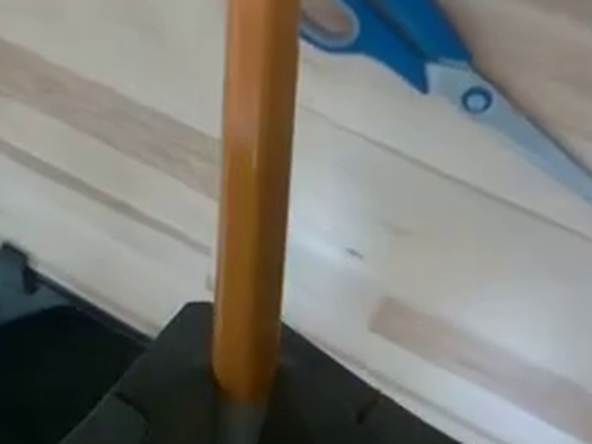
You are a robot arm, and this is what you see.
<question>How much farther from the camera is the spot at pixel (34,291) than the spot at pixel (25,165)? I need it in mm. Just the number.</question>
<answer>113</answer>
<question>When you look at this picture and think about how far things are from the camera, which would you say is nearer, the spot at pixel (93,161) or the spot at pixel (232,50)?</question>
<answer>spot at pixel (232,50)</answer>
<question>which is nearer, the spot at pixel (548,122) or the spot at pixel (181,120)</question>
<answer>spot at pixel (548,122)</answer>
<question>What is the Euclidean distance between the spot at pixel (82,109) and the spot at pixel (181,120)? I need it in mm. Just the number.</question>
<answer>70</answer>
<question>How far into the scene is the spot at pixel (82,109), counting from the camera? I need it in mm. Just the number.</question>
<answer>420</answer>
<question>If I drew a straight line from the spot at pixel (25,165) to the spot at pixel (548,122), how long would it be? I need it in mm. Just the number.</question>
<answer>334</answer>
